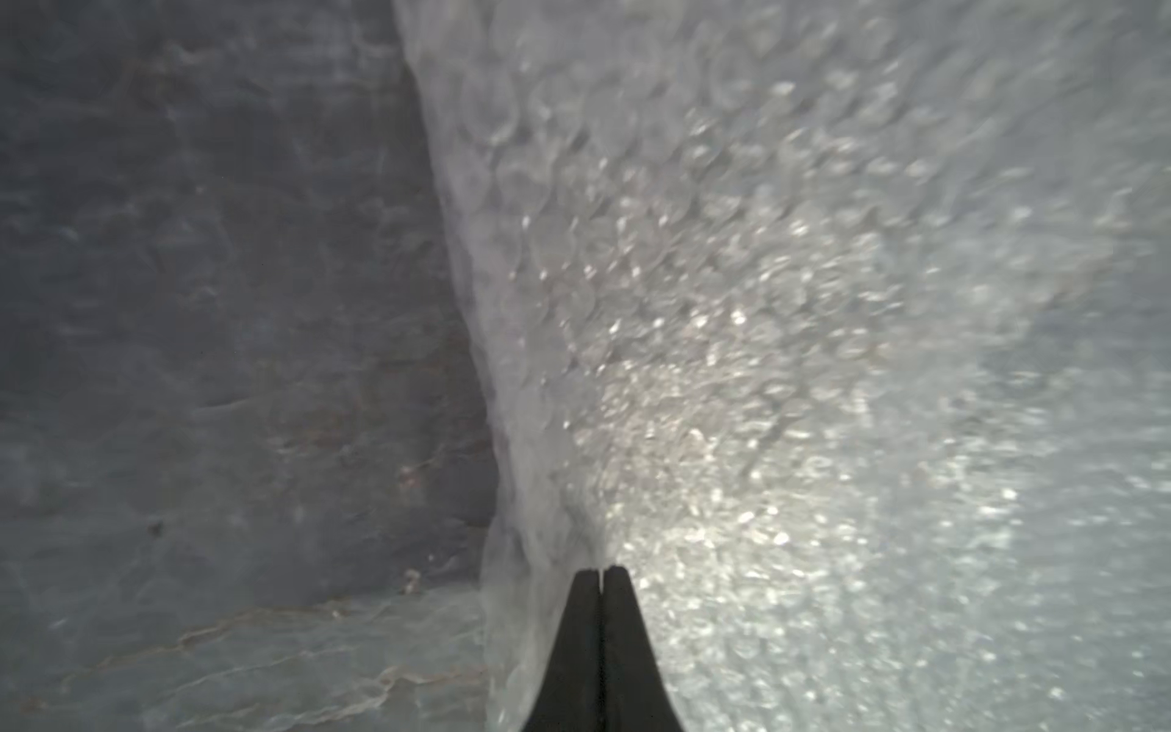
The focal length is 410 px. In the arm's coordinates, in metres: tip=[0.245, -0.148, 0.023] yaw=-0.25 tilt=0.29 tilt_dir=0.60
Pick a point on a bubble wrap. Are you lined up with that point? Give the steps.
Bubble wrap: pixel (811, 224)
Going straight down, the gripper lands at: (583, 562)
Error right in the image ≈ 0.045 m
Error up in the image ≈ 0.078 m
Image right, in the arm's axes = (cos(yaw), sin(yaw)) = (cos(-0.25), sin(-0.25)) = (0.969, -0.247)
Image up, in the arm's axes = (-sin(yaw), cos(yaw)) = (0.247, 0.969)
Move = error right * image right + error up * image up = 0.045 * (0.969, -0.247) + 0.078 * (0.247, 0.969) = (0.063, 0.064) m
Goal = tip + move = (0.245, -0.148) + (0.063, 0.064) = (0.308, -0.084) m
Distance to move = sqrt(0.063^2 + 0.064^2) = 0.090 m
Lined up (within 0.02 m)? 0.090 >= 0.02, so no
